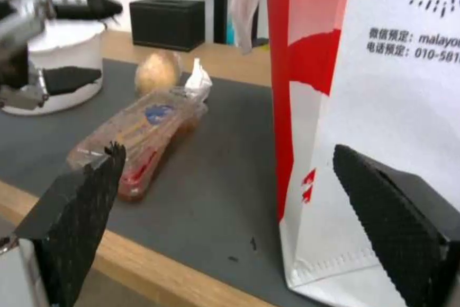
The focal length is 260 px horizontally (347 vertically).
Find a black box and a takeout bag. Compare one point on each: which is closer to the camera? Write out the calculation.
Black box: pixel (163, 23), depth ≈ 74.7 cm
Takeout bag: pixel (367, 36), depth ≈ 15.6 cm
Compare the depths: 15.6 < 74.7
Closer: takeout bag
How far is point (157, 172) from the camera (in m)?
0.355
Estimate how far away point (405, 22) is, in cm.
14.5
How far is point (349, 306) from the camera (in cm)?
21.6
